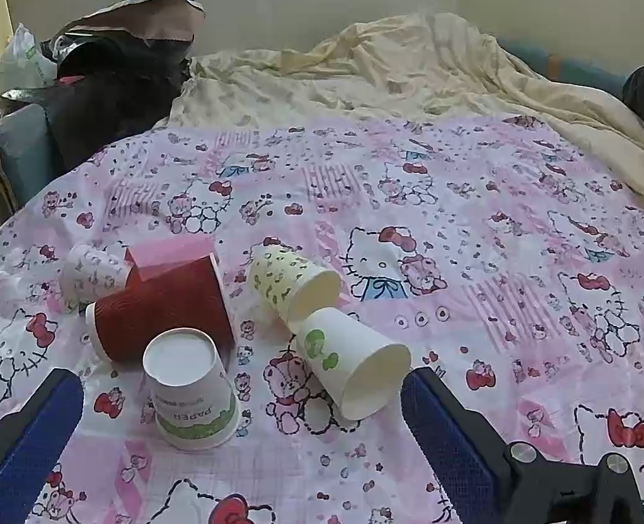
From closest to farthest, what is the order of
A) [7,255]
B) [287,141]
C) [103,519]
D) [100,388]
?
[103,519] < [100,388] < [7,255] < [287,141]

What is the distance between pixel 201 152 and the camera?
773mm

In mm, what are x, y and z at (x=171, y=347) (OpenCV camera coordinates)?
(-102, 60, 249)

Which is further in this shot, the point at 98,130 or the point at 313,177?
the point at 98,130

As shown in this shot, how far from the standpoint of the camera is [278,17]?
4.649 ft

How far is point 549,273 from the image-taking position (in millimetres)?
411

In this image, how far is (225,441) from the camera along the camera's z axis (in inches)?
10.81

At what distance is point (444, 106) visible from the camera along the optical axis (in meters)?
1.044

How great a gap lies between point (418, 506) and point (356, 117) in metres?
0.886

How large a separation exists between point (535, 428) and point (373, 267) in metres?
0.254

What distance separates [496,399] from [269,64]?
144.8 cm

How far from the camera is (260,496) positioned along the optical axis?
0.774ft

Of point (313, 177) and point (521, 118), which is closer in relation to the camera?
point (313, 177)

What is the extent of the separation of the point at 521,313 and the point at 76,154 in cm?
79.3

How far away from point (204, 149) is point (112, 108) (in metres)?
0.394

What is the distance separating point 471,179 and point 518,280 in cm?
26.5

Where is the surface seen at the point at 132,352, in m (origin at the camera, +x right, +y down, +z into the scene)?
(-0.164, 0.081, 0.305)

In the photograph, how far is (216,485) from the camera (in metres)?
0.240

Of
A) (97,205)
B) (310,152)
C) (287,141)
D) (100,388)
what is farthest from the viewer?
(287,141)

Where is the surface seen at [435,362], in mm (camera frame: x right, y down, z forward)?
(105, 89, 335)

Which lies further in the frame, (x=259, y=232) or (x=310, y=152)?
(x=310, y=152)

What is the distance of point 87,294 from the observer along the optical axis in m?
0.351

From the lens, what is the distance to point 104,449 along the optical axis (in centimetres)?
25.0
